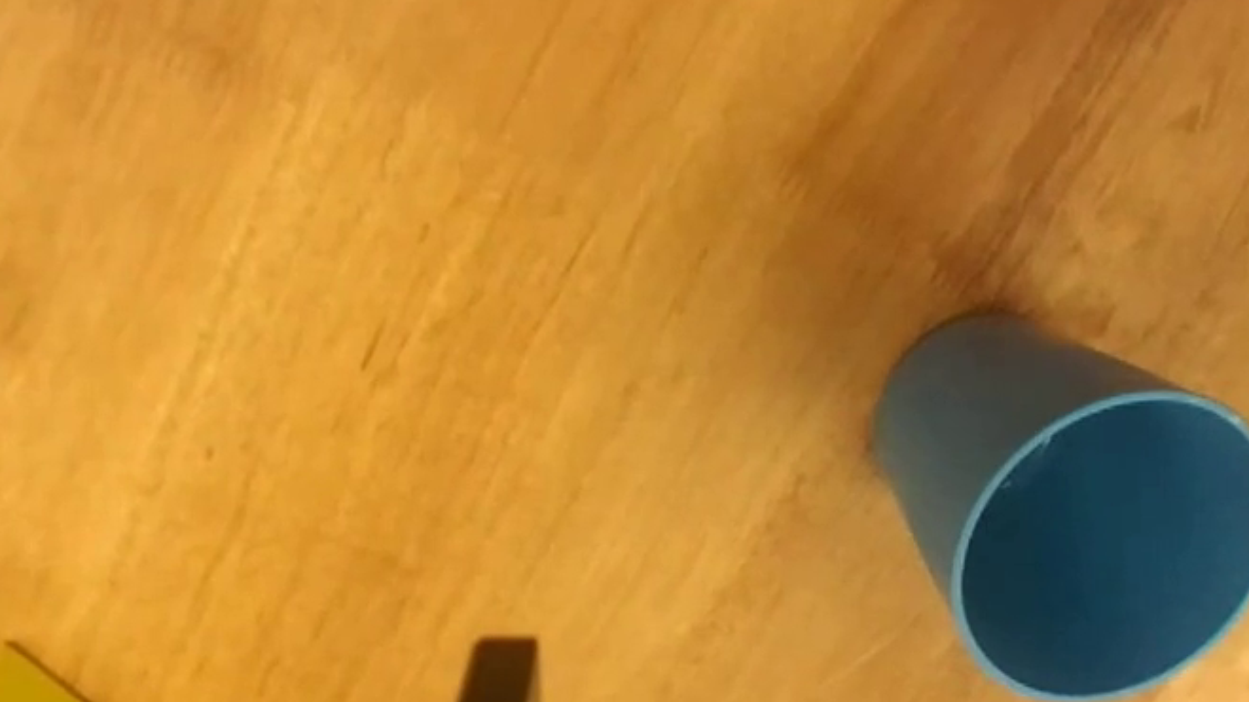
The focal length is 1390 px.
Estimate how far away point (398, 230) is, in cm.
32.7
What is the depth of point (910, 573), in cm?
40.0
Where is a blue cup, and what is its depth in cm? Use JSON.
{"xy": [1083, 482], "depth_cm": 36.9}
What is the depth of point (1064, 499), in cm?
37.3
